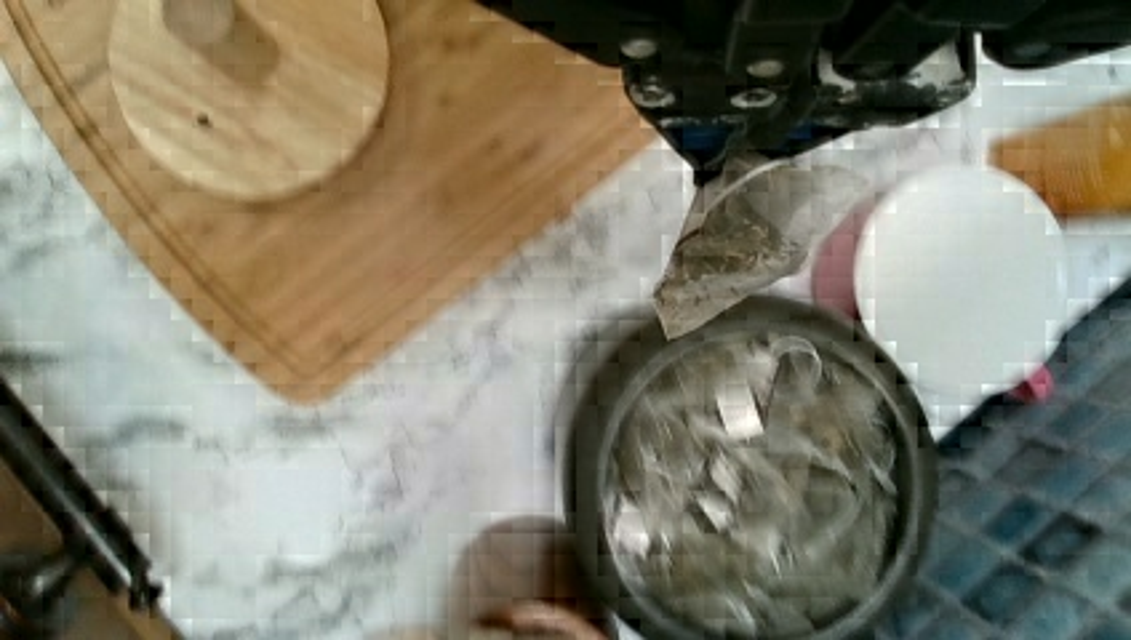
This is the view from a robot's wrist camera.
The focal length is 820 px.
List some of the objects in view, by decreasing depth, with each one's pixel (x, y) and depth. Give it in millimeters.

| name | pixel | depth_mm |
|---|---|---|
| wooden cutting board | [489, 132] | 464 |
| round wooden lid | [236, 100] | 428 |
| orange bottle | [1081, 164] | 425 |
| white round lid container | [958, 273] | 404 |
| wooden cutting board | [25, 526] | 387 |

